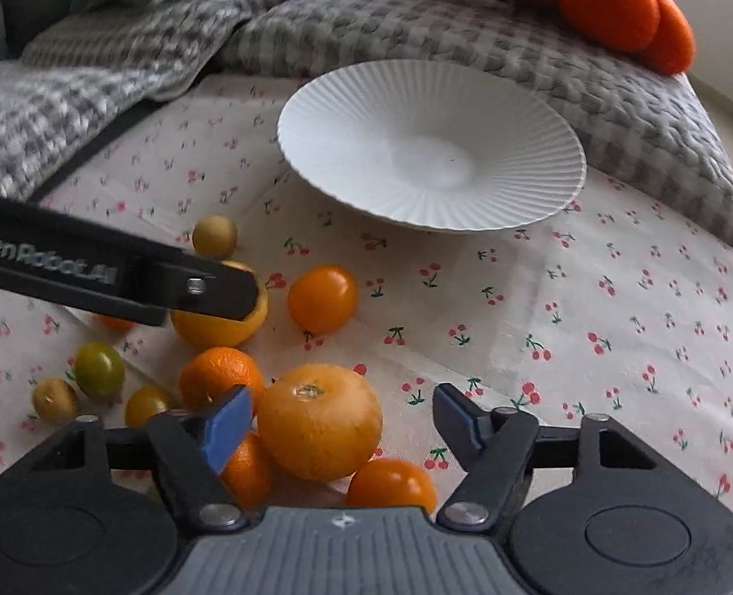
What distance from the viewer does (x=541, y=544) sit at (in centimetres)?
4.9

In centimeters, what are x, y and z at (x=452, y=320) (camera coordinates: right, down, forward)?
(4.6, 1.2, 22.4)

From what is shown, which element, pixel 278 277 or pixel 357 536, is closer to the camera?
pixel 357 536

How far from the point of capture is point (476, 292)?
23.4cm

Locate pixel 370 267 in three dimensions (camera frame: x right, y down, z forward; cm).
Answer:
(0.2, -1.7, 24.4)

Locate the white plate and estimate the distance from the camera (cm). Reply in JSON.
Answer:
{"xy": [374, 98], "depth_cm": 31.1}

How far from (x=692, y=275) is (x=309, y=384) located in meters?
0.295

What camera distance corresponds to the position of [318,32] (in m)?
0.346

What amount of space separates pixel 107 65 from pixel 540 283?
1.752 feet

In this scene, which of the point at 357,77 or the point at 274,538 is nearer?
the point at 274,538

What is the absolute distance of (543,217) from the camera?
0.695 feet

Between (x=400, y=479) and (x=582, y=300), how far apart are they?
161mm

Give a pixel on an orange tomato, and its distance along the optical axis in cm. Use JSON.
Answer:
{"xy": [323, 299], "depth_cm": 20.3}

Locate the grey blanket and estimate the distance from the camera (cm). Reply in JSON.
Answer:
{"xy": [458, 31], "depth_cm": 33.0}

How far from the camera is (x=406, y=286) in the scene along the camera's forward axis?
9.32 inches

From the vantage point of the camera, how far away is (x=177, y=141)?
0.322 metres

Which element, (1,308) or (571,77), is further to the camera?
(571,77)

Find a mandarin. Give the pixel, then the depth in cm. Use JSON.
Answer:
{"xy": [220, 377], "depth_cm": 16.9}

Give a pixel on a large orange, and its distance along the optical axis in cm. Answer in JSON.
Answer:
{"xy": [320, 422], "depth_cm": 15.2}

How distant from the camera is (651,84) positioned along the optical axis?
30.6 cm

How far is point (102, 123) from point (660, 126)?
49.3cm

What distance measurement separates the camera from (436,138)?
1.019 ft
